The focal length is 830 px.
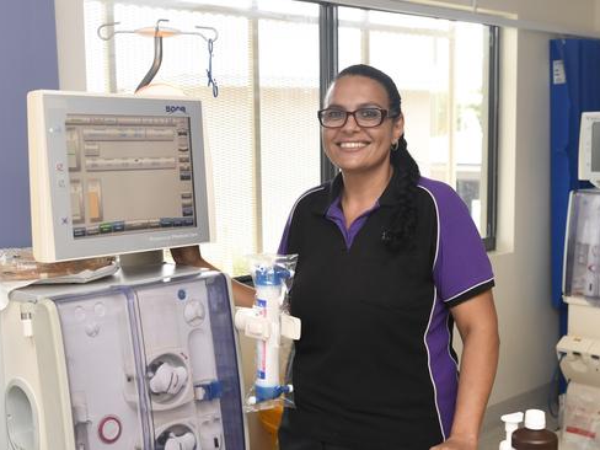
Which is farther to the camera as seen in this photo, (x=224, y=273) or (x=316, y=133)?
(x=316, y=133)

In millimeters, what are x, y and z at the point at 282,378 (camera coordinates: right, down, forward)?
(-48, 409, 2212)

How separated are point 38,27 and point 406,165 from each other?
3.78 ft

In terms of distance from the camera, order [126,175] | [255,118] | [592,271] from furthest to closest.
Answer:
[592,271] → [255,118] → [126,175]

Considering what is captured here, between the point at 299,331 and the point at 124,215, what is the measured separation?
42 centimetres

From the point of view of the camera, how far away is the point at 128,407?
62.4 inches

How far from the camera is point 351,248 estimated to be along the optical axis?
1746 millimetres

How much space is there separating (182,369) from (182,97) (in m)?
0.57

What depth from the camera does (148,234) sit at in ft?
5.57

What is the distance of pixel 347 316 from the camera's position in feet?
5.57

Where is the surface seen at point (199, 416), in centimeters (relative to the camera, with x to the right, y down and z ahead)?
(-21, 40, 172)

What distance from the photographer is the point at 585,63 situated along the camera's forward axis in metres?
4.31

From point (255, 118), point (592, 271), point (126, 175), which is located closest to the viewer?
point (126, 175)

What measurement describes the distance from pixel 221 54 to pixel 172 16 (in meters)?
0.25

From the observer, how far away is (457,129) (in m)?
4.23

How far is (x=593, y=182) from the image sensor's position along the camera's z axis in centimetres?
396

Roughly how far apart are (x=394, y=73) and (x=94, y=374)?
262 cm

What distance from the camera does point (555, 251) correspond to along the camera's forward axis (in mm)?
4425

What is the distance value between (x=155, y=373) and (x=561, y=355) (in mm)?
2816

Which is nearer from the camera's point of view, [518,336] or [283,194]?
[283,194]

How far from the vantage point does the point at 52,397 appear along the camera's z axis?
4.95 feet

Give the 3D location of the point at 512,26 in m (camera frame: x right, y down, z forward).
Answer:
(1.03, -0.97, 4.01)

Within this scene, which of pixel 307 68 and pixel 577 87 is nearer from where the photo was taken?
pixel 307 68
